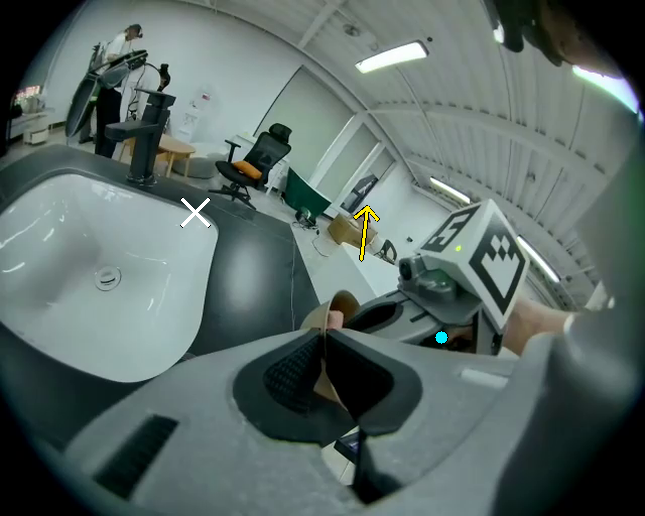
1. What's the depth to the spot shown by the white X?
Maybe 0.24 metres.
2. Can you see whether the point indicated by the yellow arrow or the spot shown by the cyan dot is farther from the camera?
The point indicated by the yellow arrow sits farther back.
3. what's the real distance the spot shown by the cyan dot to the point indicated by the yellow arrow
About 4.82 metres, straight-line.
